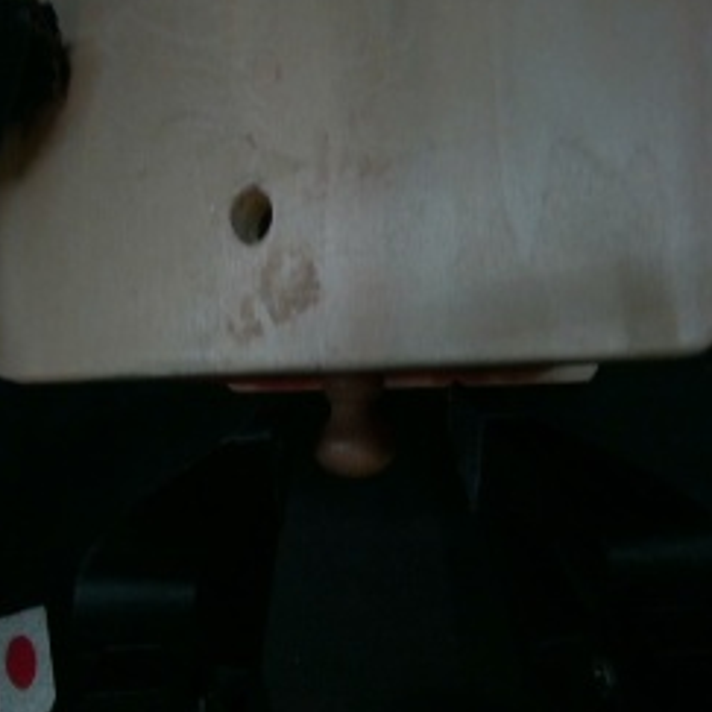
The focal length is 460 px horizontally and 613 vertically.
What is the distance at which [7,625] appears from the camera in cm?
21.9

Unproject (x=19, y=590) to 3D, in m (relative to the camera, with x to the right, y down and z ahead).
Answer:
(-0.167, 0.087, 0.223)

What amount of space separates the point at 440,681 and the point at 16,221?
157 mm

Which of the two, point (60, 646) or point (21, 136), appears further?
point (60, 646)

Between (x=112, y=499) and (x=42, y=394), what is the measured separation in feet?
0.195

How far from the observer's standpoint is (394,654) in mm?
160

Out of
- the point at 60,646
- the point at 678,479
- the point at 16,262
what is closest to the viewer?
the point at 16,262

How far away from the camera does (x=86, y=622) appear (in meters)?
0.069

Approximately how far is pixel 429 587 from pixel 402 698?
0.101 ft

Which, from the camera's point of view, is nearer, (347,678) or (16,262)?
(16,262)

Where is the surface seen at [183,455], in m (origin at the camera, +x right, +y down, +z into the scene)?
(-0.074, 0.032, 0.196)

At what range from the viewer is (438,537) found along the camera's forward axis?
161 millimetres

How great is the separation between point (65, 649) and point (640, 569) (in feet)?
0.782

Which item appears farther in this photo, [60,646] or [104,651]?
[60,646]

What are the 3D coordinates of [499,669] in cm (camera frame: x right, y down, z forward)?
(4.8, 7.8, 15.3)

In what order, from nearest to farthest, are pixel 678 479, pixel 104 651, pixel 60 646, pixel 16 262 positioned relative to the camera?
pixel 104 651 < pixel 16 262 < pixel 678 479 < pixel 60 646

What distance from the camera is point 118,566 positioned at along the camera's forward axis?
71 millimetres

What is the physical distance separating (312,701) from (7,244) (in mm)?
148

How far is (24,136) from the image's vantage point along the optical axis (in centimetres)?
9.7

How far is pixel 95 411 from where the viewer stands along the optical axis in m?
0.212

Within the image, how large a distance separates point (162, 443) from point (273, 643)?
0.259 feet

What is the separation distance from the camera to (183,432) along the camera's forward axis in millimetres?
195

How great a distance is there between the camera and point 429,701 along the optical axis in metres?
0.156
